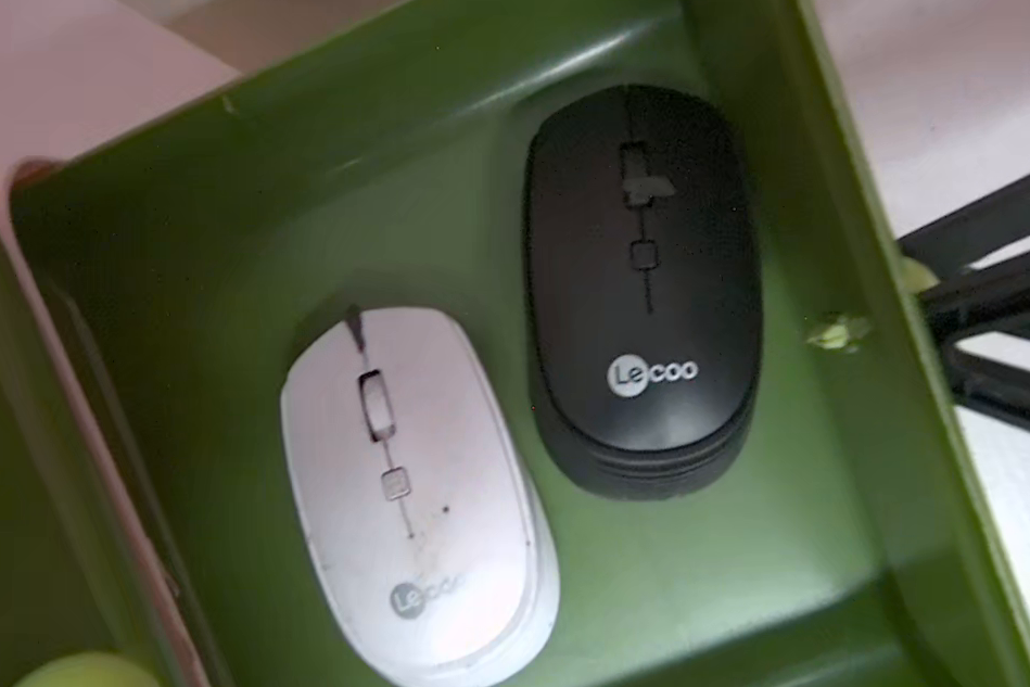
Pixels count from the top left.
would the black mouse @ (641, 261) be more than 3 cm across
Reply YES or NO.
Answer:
YES
